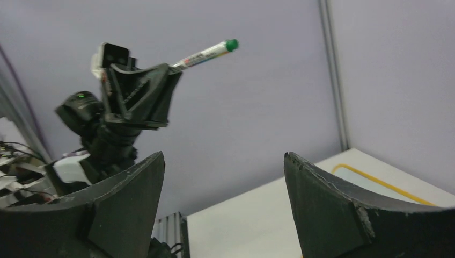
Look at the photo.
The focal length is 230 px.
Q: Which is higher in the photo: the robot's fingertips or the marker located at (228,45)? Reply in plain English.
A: The marker located at (228,45) is higher in the photo.
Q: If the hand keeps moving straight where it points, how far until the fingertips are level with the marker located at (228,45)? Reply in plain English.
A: 10 centimetres in the pointing direction.
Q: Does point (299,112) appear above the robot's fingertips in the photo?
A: Yes.
